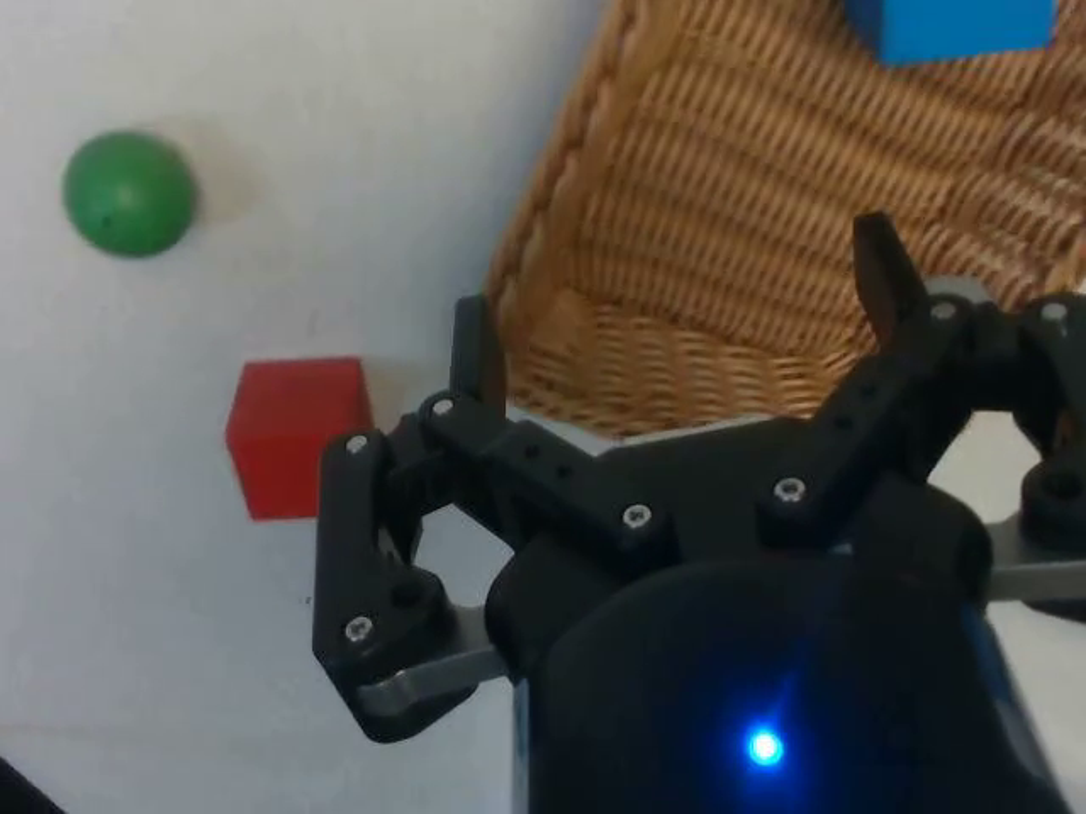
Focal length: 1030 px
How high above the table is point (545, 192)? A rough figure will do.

6 cm.

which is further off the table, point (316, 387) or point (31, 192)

Point (316, 387).

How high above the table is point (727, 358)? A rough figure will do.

2 cm.

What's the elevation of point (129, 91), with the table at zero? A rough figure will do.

0 cm.

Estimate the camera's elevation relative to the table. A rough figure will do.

36 cm.

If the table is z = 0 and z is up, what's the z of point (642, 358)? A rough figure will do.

3 cm.

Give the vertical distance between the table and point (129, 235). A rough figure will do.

4 cm.

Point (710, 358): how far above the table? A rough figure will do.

2 cm.

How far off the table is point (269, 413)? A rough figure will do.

4 cm.

